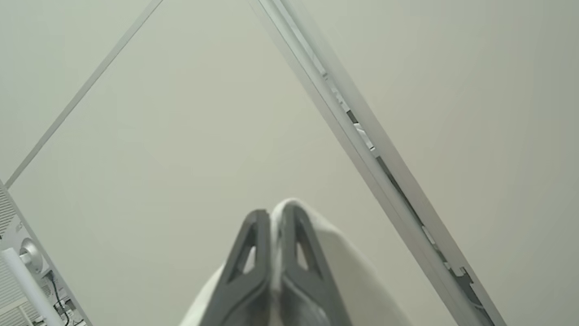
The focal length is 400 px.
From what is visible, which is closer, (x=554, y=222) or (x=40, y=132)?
(x=554, y=222)

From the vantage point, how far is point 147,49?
87.7cm

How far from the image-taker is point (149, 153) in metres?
0.928

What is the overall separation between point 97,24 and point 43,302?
2.863 feet

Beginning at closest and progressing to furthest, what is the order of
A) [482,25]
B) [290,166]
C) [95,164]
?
[482,25]
[290,166]
[95,164]

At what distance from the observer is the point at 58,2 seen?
930 mm

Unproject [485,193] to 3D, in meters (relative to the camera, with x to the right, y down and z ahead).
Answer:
(0.317, 0.051, 0.660)

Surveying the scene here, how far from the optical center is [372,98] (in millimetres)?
709

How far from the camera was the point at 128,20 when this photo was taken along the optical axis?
857 millimetres

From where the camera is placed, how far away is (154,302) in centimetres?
101.0

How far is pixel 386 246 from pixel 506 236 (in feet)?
0.640

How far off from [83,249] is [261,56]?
2.474 ft

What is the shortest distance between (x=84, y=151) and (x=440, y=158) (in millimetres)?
849

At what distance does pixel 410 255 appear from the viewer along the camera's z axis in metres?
0.723

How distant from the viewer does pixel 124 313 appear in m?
1.045

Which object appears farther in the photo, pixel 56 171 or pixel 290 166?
pixel 56 171

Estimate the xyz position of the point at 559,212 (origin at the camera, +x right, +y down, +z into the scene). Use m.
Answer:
(0.409, 0.076, 0.616)

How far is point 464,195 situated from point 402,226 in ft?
0.388

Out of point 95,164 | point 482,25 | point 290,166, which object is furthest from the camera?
point 95,164

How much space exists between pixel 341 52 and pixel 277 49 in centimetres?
12.0

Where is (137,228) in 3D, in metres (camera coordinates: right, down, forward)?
(-0.387, 0.166, 0.986)

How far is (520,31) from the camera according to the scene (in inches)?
23.51

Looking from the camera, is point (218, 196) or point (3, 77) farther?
point (3, 77)
